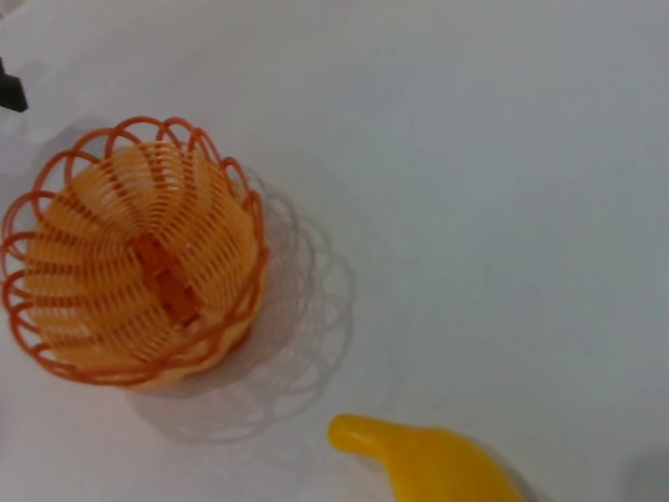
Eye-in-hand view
Work out whether the spot at <417, 19> or the basket located at <130, 268> is the more distant one. Use a full sentence.

Of the spot at <417, 19> and the basket located at <130, 268>, the one sitting further away is the spot at <417, 19>.

Checking: how far is the spot at <302, 220> from the basket located at <130, 268>? Use a full sentence.

The vector from the spot at <302, 220> to the basket located at <130, 268> has a length of 9.6 cm.

Tell me the distance from the viewpoint to the spot at <443, 64>. Use a full sentence.

The z-distance from the camera to the spot at <443, 64> is 36.4 cm.

